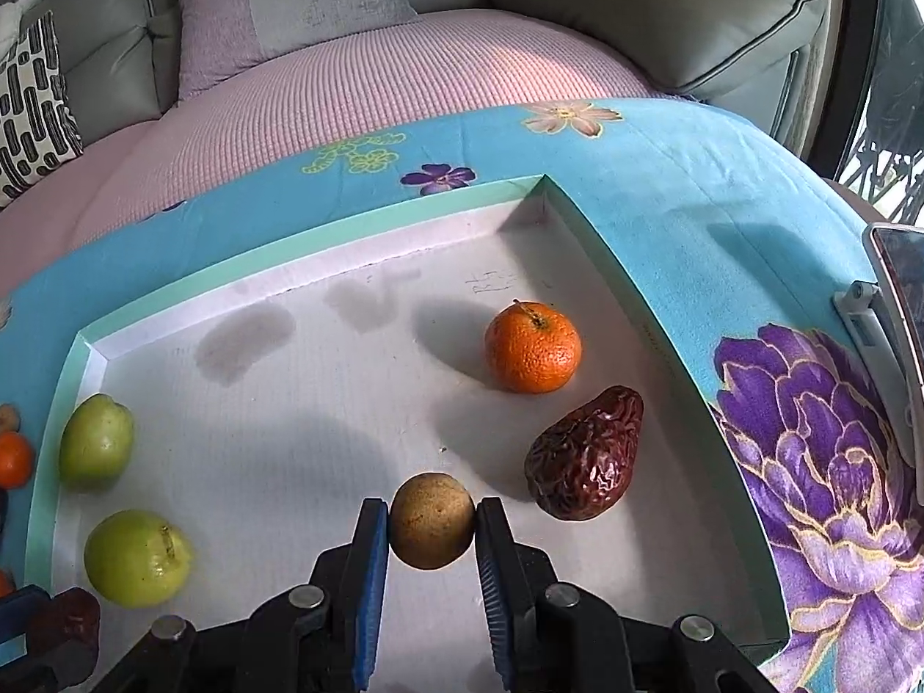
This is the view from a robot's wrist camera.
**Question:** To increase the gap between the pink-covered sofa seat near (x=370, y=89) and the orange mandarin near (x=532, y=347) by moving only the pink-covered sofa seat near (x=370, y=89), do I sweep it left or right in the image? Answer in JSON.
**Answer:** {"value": "left"}

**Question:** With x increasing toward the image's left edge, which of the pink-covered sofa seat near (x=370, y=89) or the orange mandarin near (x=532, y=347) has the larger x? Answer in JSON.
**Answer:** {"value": "the pink-covered sofa seat"}

